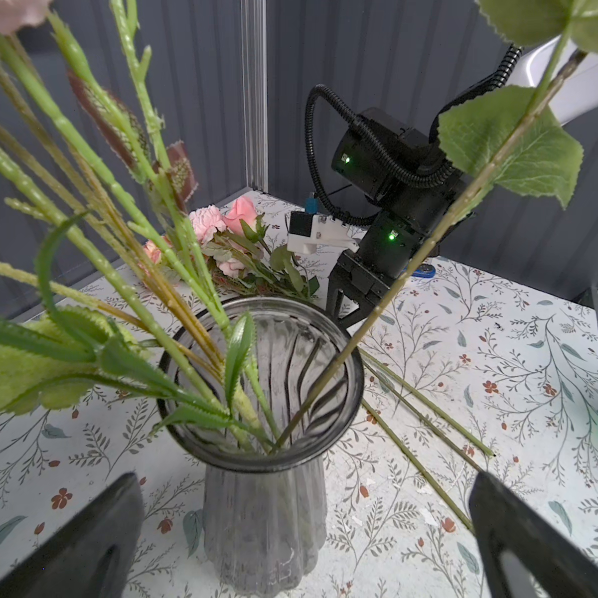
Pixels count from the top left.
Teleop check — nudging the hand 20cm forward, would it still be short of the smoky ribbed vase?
Nope

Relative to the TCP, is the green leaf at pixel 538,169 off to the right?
Yep

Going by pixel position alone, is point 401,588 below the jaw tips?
Yep

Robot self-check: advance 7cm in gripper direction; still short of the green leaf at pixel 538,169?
Yep

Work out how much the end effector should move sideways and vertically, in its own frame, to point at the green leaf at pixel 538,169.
Right: 9.9cm / up: 7.0cm

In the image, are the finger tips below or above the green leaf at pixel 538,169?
Below

